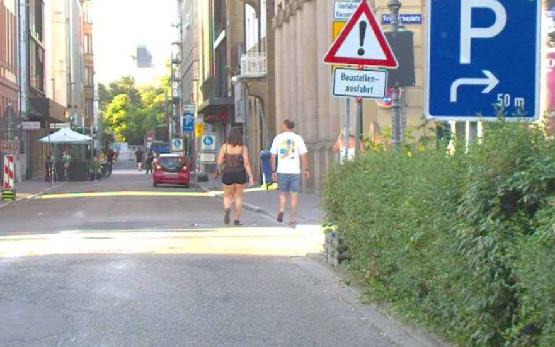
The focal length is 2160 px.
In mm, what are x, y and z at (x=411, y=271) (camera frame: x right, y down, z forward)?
(1055, 765, 17110)

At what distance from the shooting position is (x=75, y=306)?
20.3 meters

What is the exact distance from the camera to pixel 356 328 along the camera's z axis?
1848cm

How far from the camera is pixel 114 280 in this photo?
24.0m

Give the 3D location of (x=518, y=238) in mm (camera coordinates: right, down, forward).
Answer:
(1460, 396, 13202)

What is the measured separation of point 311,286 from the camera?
2355cm

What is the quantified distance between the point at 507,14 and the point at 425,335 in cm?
354

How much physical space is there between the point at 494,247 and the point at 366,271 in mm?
8872

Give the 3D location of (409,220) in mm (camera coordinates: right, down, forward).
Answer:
(1052, 373, 17309)

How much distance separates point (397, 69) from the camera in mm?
23923

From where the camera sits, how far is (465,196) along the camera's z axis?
1475 centimetres

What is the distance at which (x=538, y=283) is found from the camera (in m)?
11.5

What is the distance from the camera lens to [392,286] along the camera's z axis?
68.0 feet

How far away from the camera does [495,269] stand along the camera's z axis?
46.0 feet
